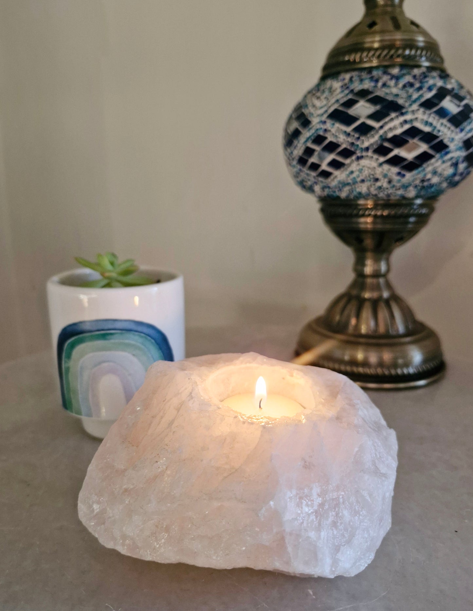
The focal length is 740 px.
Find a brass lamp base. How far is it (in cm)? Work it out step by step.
Position in the image: (373, 302)
Edge pixels: (370, 201), (379, 388)
Span in pixels = √((379 − 370)² + (388 − 201)²) = 187 px
Real span ≈ 10.8 cm
Depth = focal length × real span / span in pixels = 740 × 10.8 / 187 = 42.7 cm
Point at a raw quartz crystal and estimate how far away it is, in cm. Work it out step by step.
Position in the image: (245, 471)
Edge pixels: (88, 468), (394, 476)
Span in pixels = √((394 − 88)² + (476 − 468)²) = 306 px
Real span ≈ 11.2 cm
Depth = focal length × real span / span in pixels = 740 × 11.2 / 306 = 27.1 cm
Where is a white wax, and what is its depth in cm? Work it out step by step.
Position in the image: (269, 407)
Edge pixels: (222, 402), (302, 409)
Span in pixels = √((302 − 222)² + (409 − 402)²) = 80 px
Real span ≈ 3.4 cm
Depth = focal length × real span / span in pixels = 740 × 3.4 / 80 = 31.4 cm
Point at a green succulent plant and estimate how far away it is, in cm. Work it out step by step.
Position in the image: (114, 272)
Edge pixels: (76, 260), (155, 280)
Span in pixels = √((155 − 76)² + (280 − 260)²) = 81 px
Real span ≈ 4.2 cm
Depth = focal length × real span / span in pixels = 740 × 4.2 / 81 = 38.4 cm
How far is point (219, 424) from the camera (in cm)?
27.7
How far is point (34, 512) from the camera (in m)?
0.308
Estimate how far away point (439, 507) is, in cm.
31.4
